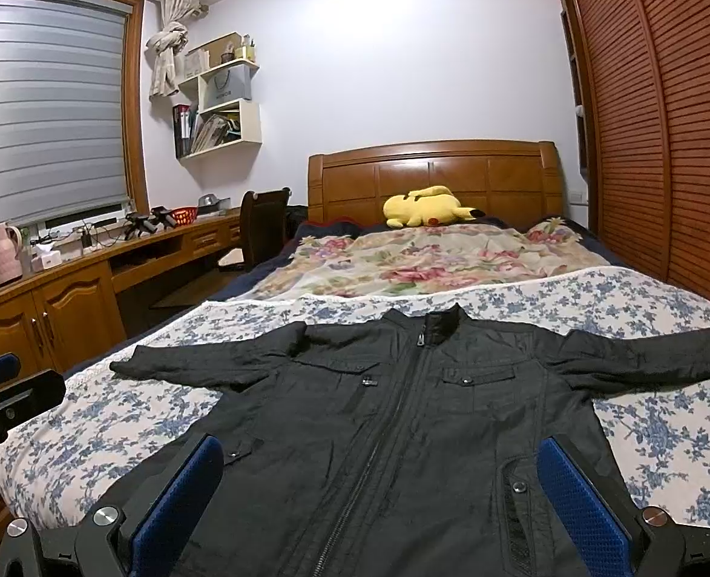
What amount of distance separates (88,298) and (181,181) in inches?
49.77

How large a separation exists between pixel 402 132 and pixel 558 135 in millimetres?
874

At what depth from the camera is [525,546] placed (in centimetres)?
21.5

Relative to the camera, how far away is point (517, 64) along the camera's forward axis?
1.688 meters

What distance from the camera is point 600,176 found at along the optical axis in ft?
4.450

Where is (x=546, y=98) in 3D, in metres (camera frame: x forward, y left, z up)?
(1.694, -1.029, 1.075)

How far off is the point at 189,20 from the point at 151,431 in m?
2.833

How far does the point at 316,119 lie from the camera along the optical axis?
2.041 meters

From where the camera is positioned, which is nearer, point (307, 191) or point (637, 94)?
point (637, 94)

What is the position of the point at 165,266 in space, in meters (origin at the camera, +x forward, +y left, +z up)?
(1.528, 0.846, 0.109)

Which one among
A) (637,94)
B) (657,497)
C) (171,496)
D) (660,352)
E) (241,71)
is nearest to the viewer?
(171,496)

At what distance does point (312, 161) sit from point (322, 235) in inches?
20.34

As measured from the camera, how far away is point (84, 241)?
4.636 feet

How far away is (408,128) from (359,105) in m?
0.318

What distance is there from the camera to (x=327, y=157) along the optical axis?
6.700ft

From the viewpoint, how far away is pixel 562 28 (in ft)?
5.052

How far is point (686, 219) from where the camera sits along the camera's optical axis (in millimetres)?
735

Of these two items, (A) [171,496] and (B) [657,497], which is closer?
(A) [171,496]

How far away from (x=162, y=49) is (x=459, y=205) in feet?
6.161

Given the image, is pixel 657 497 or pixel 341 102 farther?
pixel 341 102

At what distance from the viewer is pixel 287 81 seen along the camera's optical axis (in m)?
2.014

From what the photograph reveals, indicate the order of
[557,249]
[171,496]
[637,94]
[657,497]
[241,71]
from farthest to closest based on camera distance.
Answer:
[241,71] → [557,249] → [637,94] → [657,497] → [171,496]

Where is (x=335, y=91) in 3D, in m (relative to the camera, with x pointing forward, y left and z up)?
(1.975, 0.127, 1.150)
